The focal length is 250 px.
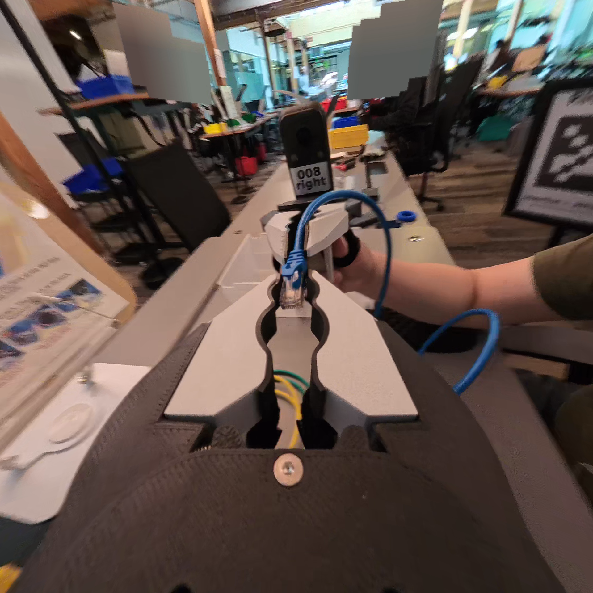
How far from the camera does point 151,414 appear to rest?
0.211 ft

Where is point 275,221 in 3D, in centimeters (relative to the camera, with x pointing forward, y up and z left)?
(19.7, 5.9, 1.7)

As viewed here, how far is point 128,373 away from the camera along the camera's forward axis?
46.8 cm

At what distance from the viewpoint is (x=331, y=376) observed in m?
0.074

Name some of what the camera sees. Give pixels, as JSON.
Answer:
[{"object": "blue cord", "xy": [389, 253]}]

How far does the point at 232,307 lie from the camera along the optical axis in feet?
0.339

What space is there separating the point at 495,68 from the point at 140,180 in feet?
18.857

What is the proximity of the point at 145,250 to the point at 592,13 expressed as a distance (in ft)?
24.435

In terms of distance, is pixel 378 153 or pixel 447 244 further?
pixel 447 244

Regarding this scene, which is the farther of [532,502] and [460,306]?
[460,306]

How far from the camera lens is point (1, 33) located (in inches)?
131.85

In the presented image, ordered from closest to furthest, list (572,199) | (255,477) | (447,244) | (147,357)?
(255,477) < (147,357) < (572,199) < (447,244)

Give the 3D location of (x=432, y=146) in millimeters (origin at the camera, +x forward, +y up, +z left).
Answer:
(1769, 1069, -965)

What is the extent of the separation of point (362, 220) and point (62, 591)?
91.8 cm

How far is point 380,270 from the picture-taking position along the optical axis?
32.9 cm

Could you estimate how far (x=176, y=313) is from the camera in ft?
1.945

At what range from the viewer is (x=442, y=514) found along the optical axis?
44 mm

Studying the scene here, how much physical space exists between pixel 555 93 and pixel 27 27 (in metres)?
6.432
